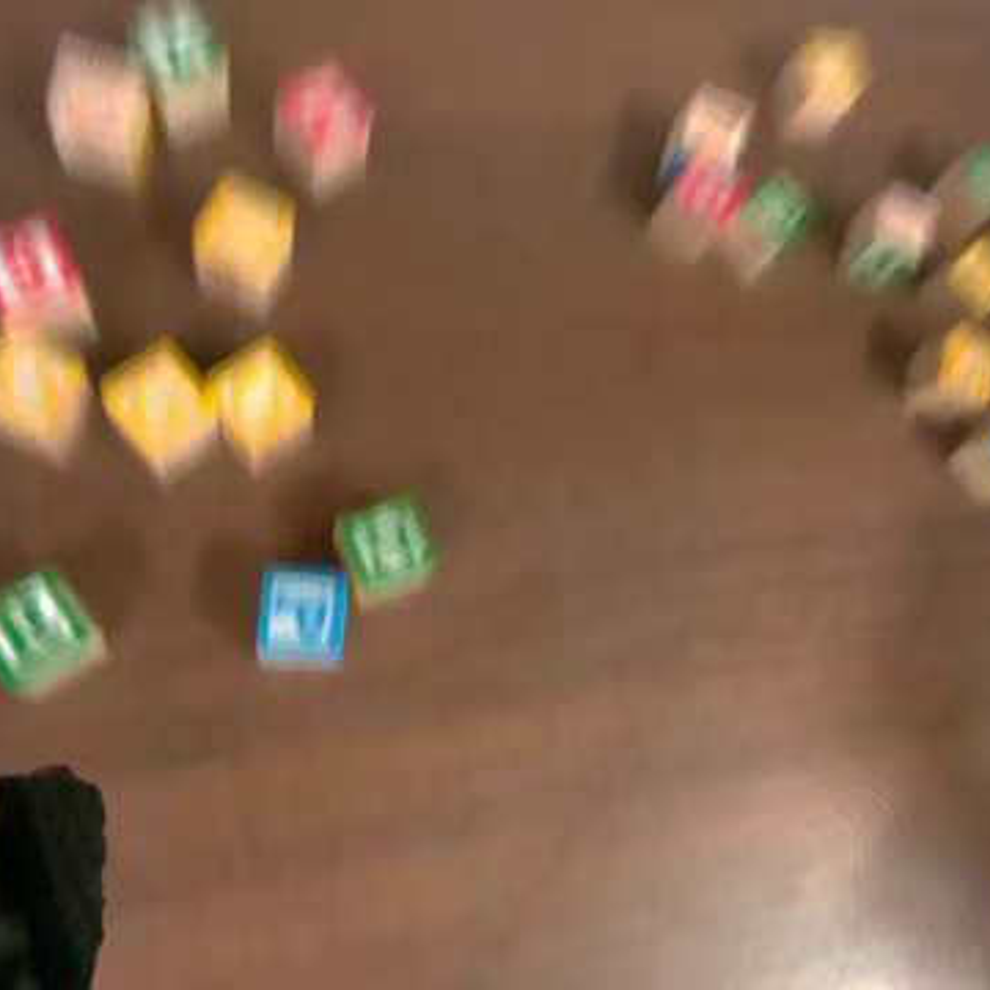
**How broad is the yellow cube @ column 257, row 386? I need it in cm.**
3.6 cm

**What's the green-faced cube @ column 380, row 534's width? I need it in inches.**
1.3 in

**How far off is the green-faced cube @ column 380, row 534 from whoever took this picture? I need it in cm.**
34.6 cm

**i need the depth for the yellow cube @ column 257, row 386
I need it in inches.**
13.6 in

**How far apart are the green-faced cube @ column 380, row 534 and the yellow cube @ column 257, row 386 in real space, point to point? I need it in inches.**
3.0 in

